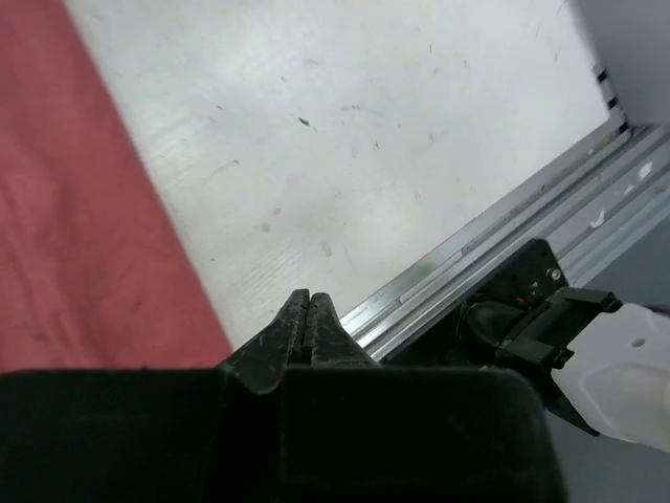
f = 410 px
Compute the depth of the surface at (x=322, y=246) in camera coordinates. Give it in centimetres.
Roughly 33.5 cm.

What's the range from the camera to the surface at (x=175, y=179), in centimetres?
Roughly 29.8 cm.

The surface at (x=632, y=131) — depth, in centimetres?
Roughly 42.2 cm.

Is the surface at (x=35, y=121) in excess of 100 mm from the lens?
Yes.

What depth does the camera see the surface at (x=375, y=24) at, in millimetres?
Roughly 321 mm.

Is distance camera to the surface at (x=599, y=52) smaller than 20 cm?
No.

